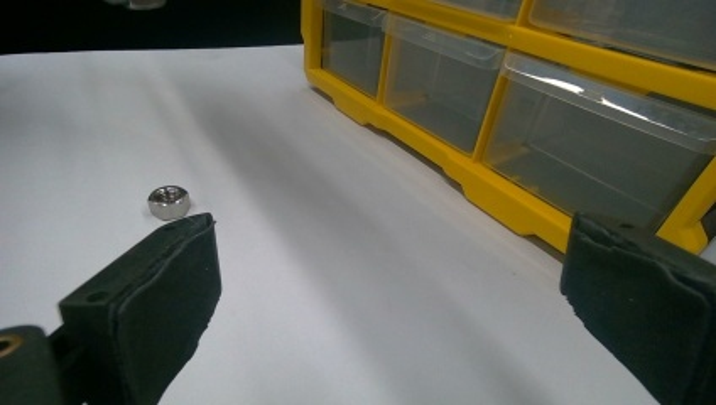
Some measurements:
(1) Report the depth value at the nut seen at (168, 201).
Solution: 23.2 cm
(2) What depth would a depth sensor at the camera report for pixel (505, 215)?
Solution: 25.4 cm
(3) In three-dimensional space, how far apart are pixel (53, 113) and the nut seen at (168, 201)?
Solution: 20.2 cm
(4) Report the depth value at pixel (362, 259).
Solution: 21.8 cm
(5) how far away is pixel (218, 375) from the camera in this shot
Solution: 15.3 cm
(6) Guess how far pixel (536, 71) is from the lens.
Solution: 21.4 cm
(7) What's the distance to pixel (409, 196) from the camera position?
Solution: 27.8 cm
